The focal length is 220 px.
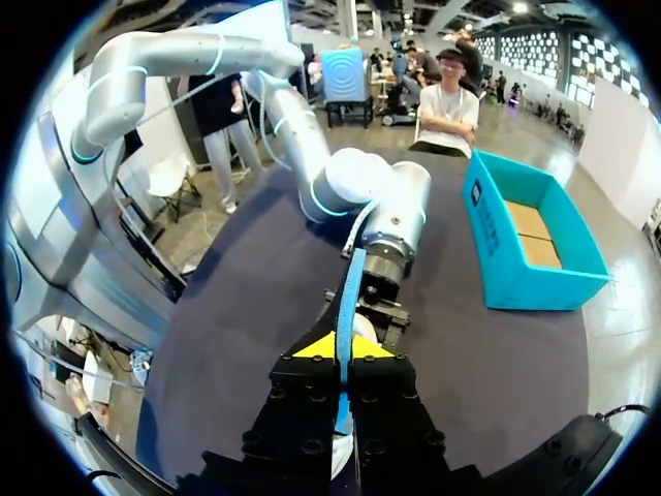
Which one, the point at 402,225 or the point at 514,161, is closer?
the point at 402,225

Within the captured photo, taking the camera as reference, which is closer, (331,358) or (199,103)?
(331,358)

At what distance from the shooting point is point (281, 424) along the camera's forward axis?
5.4 cm

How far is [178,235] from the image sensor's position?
1739mm

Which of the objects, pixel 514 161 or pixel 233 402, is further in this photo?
pixel 514 161

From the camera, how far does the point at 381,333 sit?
33.4cm

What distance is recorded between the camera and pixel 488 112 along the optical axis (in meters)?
3.48

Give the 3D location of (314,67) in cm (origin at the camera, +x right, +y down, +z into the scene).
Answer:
(-62.3, -380.2, 319.7)

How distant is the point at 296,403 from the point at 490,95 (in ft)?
24.05

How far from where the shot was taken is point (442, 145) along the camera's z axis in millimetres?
1171

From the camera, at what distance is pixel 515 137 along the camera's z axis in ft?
8.93

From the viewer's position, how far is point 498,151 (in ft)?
7.68

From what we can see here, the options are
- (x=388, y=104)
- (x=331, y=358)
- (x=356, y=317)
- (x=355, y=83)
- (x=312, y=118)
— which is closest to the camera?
(x=331, y=358)

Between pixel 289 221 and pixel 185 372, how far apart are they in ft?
1.39

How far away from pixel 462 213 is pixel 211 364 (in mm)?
654

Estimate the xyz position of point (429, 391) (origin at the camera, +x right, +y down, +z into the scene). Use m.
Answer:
(0.128, 0.209, 0.266)

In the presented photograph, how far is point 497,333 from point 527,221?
0.37 m

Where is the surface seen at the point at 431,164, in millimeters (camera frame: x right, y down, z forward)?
(290, -301, 650)

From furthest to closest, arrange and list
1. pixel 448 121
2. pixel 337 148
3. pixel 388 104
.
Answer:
1. pixel 388 104
2. pixel 448 121
3. pixel 337 148

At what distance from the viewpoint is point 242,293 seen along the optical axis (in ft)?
1.31

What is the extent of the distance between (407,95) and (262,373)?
12.319ft

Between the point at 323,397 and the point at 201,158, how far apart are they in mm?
3451

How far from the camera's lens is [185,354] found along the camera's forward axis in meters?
0.31
